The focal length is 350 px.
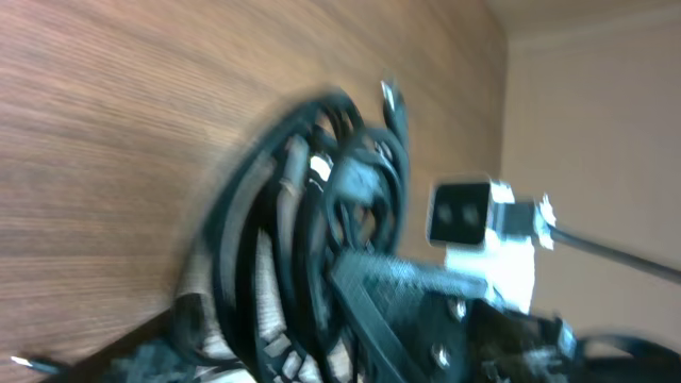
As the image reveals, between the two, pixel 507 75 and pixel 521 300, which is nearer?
pixel 521 300

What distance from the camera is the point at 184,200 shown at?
0.237 meters

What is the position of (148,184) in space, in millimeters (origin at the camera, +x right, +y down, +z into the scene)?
(-123, -5, 219)

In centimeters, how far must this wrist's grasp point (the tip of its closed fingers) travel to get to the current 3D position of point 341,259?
3.3

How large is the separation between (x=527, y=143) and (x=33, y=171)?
0.798 metres

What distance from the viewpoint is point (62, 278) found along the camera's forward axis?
0.612 feet

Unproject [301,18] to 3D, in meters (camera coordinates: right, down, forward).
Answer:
(-0.036, -0.158, 0.311)

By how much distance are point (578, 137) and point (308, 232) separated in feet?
2.447

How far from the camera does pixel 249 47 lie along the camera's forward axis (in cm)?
27.1

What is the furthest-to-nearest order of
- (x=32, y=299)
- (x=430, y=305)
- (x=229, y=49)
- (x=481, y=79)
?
1. (x=481, y=79)
2. (x=229, y=49)
3. (x=32, y=299)
4. (x=430, y=305)

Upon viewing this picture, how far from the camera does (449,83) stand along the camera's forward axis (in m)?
0.553

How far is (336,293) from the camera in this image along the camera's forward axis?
0.125m

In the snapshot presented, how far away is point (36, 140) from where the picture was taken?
0.581 feet

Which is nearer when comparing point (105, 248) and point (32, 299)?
point (32, 299)

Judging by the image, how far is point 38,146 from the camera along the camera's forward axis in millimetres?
178

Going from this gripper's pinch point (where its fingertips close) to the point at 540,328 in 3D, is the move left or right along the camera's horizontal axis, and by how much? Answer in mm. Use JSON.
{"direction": "right", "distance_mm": 88}

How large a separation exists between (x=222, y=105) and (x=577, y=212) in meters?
0.689

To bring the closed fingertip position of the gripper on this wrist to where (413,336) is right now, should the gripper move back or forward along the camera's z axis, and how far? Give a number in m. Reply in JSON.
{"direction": "forward", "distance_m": 0.045}

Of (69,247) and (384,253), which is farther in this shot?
(69,247)

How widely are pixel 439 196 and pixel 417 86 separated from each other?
0.301 metres

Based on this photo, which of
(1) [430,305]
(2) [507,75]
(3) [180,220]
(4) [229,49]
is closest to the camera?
(1) [430,305]

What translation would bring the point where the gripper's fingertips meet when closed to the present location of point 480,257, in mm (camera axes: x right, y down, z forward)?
(78, 2, 95)

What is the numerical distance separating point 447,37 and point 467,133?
0.548 ft

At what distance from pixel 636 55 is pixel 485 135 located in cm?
29.9

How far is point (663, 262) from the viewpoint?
577 millimetres

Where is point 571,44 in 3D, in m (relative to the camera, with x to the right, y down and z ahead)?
(0.474, -0.305, 0.701)

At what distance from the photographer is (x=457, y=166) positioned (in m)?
0.586
